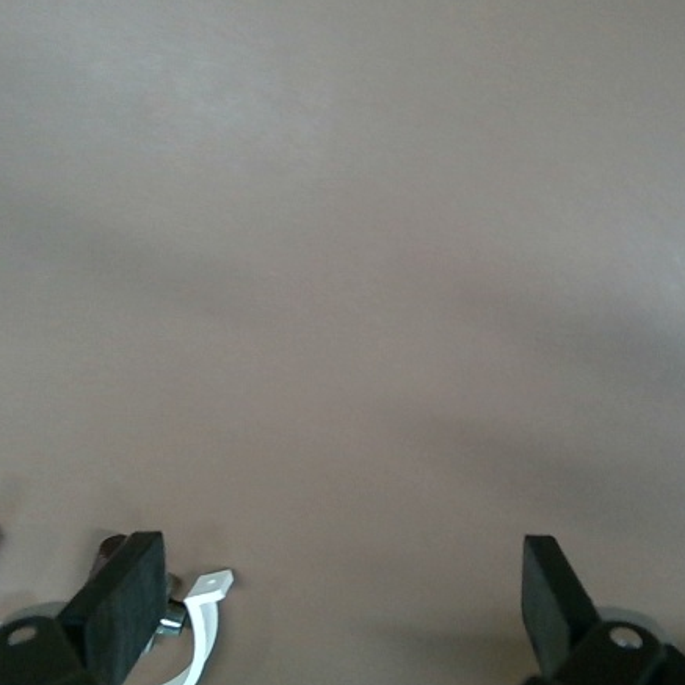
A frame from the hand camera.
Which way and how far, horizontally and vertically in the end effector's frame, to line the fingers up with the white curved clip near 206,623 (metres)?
0.108 left, then 0.150 down
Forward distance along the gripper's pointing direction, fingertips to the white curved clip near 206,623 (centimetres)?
23.0
